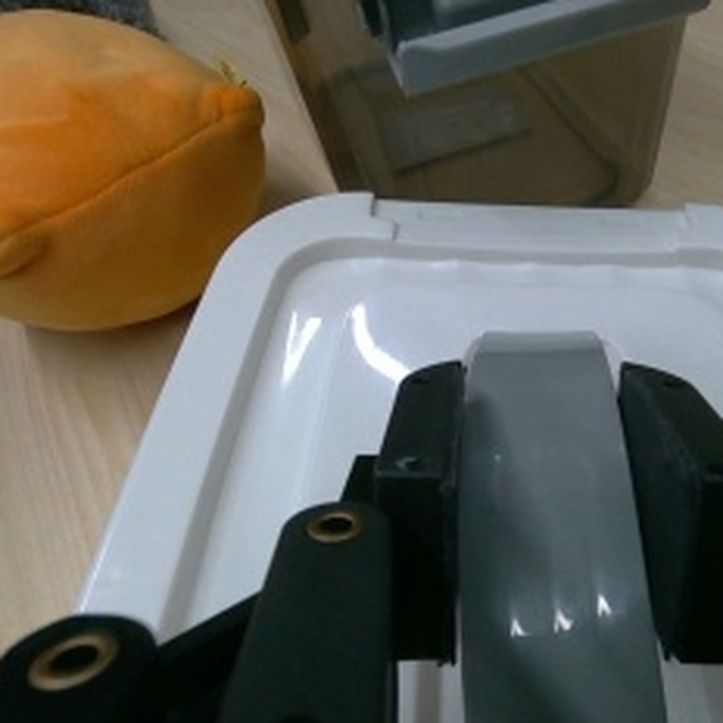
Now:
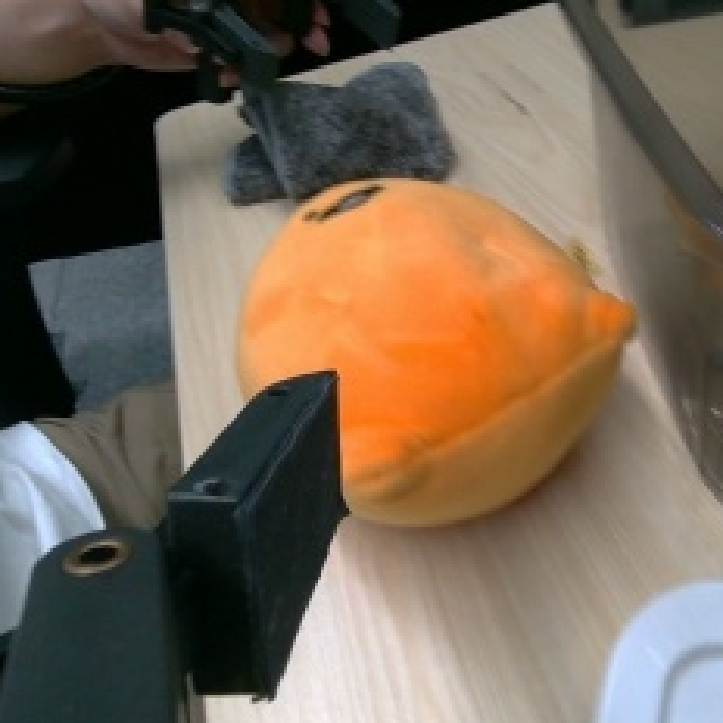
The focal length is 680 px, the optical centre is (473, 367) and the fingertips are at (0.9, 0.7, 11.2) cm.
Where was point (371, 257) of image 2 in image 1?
out of view
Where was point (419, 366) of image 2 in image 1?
[23, 146]
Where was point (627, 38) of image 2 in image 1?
out of view
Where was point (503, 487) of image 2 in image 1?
[160, 272]
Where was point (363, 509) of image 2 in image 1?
out of view
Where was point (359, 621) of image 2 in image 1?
[57, 423]
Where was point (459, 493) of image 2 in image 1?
[102, 269]
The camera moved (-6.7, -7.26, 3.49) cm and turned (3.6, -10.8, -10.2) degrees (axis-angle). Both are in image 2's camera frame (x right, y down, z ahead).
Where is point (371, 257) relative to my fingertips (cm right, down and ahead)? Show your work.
Match in image 1: out of view, so can't triangulate
Depth by eye: about 21.5 cm
Right of the camera = (x - centre x) * depth / focal length = (371 - 473) * 21.5 / 680 = -3.2 cm
Down from the camera = (y - centre y) * depth / focal length = (257 - 367) * 21.5 / 680 = -3.5 cm
From the fingertips = (right, down, depth) - fingertips = (-3.2, -3.5, 21.5) - (0.9, 0.7, 11.2) = (-4.1, -4.2, 10.3) cm
Between the fingers? no
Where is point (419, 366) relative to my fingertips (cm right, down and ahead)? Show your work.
Match in image 1: (23, 146)
Lens distortion: small
With the camera's turn undone = (23, 146) rotated by (-3.6, 10.8, 10.2) degrees = (231, 153)
Shift in y = 153 - 366 = -213 px
Pixels from centre = 153 - 367 = -214 px
Depth = (focal length * move down - pixels from centre * move ahead) / shift = (680 * (-7.26) - (-214) * 3.49) / (-213) = (-4936.8 - (-746.86)) / (-213) = -4189.94 / (-213) = 19.7 cm
Right of the camera = (x - centre x) * depth / focal length = (419 - 473) * 19.7 / 680 = -1.6 cm
Down from the camera = (y - centre y) * depth / focal length = (366 - 367) * 19.7 / 680 = 0.0 cm
From the fingertips = (right, down, depth) - fingertips = (-1.6, 0.0, 19.7) - (0.9, 0.7, 11.2) = (-2.5, -0.7, 8.5) cm
Between the fingers? no
